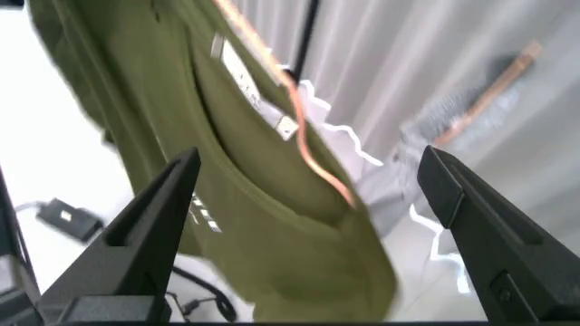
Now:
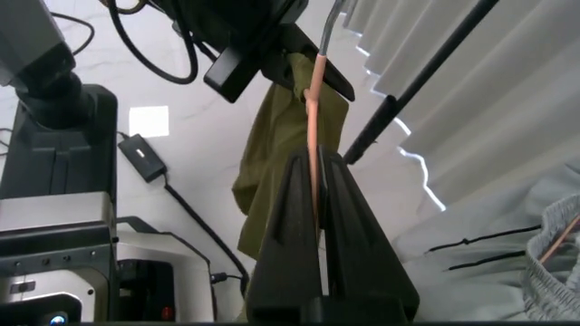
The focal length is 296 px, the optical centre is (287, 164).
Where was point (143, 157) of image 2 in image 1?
[70, 218]
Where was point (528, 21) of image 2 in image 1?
out of view
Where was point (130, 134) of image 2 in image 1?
[47, 201]
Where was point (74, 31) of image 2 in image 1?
out of view
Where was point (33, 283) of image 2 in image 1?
out of view
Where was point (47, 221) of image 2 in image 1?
out of view
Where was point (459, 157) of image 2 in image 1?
[377, 112]
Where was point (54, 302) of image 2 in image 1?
out of view
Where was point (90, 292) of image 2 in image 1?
out of view
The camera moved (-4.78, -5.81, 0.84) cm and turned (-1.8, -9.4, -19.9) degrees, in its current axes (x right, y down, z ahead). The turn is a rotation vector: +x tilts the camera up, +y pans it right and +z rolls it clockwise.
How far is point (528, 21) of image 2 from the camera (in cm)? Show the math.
Match in image 1: out of view, so can't triangulate
Depth by eye: about 88.7 cm
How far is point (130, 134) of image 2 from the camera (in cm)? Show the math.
Match in image 1: (47, 201)
Lens distortion: small
With the camera's turn undone = (47, 201) rotated by (1.8, 9.4, 19.9) degrees = (121, 121)
Disparity in y = 121 - 134 = -13 px
Pixels from centre = 121 - 164 = -43 px
Depth = (focal length * move down - pixels from centre * move ahead) / disparity = (296 * (-5.81) - (-43) * 0.84) / (-13) = (-1719.76 - (-36.12)) / (-13) = -1683.64 / (-13) = 129.5 cm
